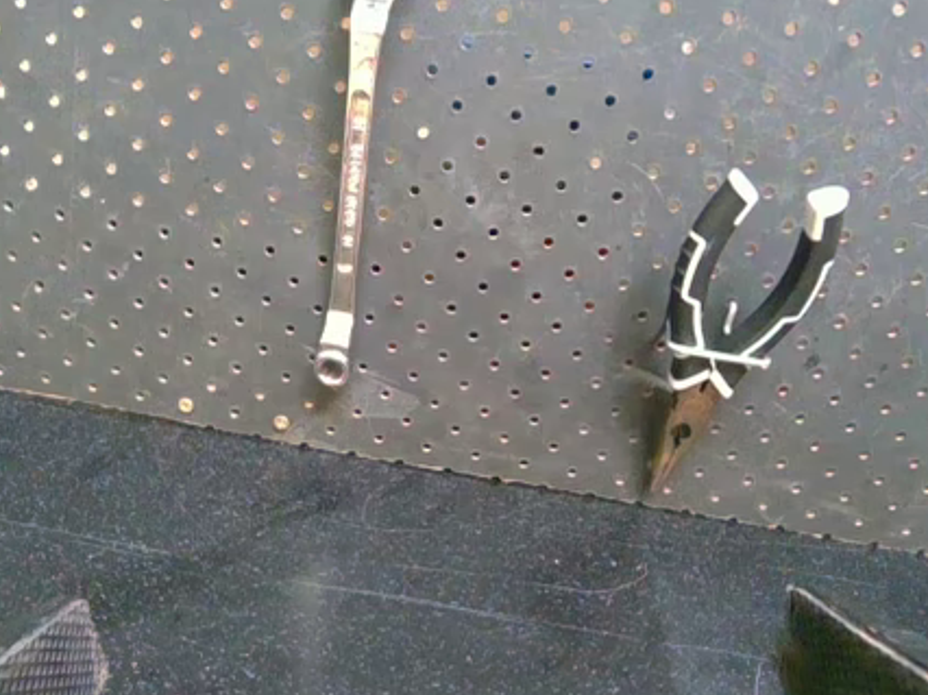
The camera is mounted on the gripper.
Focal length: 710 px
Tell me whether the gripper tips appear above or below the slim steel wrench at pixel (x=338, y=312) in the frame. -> Below.
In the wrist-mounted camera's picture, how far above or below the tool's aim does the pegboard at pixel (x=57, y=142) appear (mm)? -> 26 mm up.
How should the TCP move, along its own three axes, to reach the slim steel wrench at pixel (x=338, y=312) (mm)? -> 57 mm to the left, then 51 mm down, then 245 mm forward.
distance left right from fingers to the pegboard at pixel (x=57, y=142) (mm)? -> 186 mm to the left.
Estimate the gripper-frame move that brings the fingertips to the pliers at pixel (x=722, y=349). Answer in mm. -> 116 mm to the right, then 52 mm down, then 217 mm forward.
